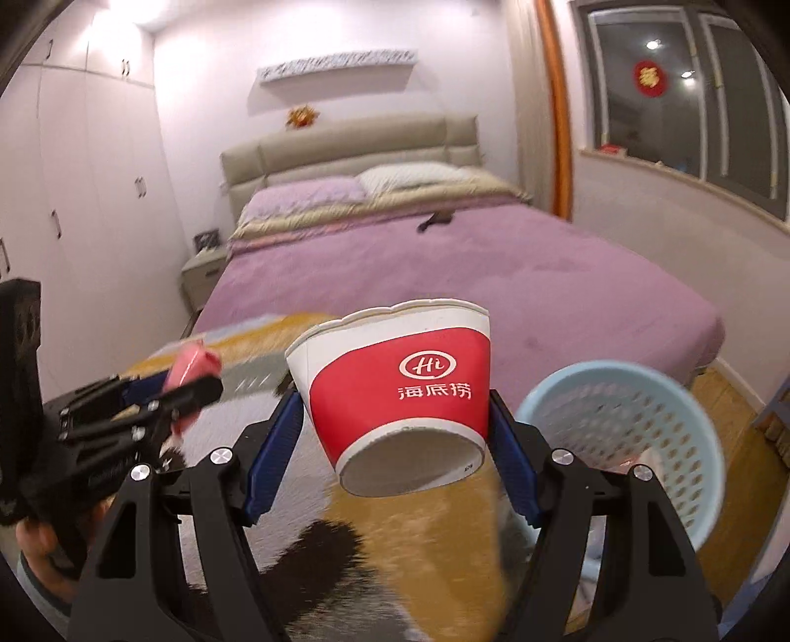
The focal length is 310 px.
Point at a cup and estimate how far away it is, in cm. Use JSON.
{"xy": [393, 384], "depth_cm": 10.4}
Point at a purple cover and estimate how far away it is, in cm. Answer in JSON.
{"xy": [566, 297], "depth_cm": 74.5}
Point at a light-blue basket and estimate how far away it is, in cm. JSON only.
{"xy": [605, 411], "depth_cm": 32.4}
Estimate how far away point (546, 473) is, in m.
0.071
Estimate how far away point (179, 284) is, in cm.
180.2
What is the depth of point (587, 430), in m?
0.347
